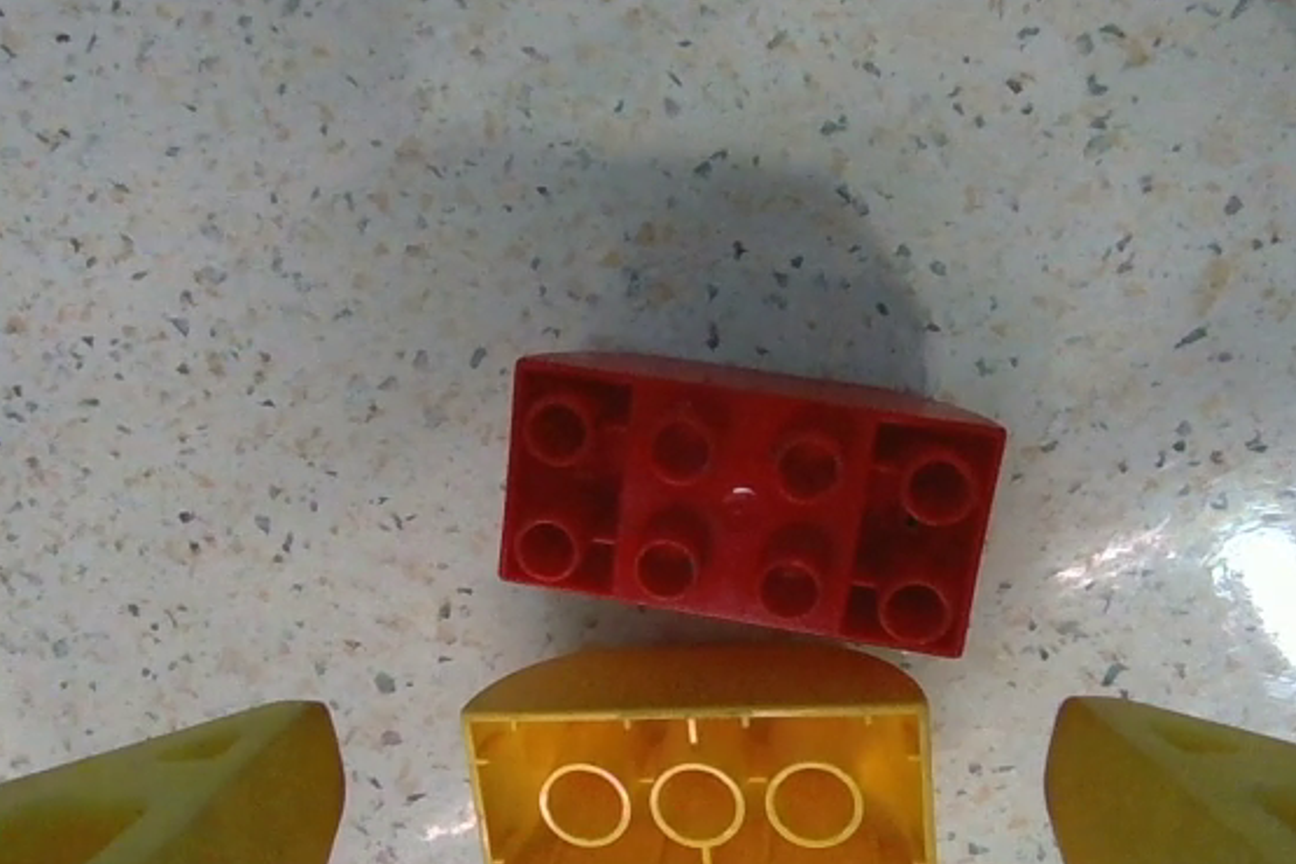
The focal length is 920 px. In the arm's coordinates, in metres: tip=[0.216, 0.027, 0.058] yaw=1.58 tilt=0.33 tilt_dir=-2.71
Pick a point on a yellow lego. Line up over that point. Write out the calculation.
Yellow lego: at (699, 818)
Spot straight below the gripper: (721, 638)
Offset right in the image ≈ -0.003 m
Offset up in the image ≈ -0.031 m
Image right, in the arm's axes = (cos(yaw), sin(yaw)) = (cos(1.58), sin(1.58)) = (-0.009, 1.000)
Image up, in the arm's axes = (-sin(yaw), cos(yaw)) = (-1.000, -0.009)
Move = offset right × image right + offset up × image up = -0.003 × (-0.009, 1.000) + (-0.031) × (-1.000, -0.009) = (0.031, -0.003) m
Target = tip + move = (0.216, 0.027) + (0.031, -0.003) = (0.247, 0.024) m
Distance to move = √(0.031² + (-0.003)²) = 0.031 m
Already lined up (within 0.02 m)? 0.031 ≥ 0.02, so no
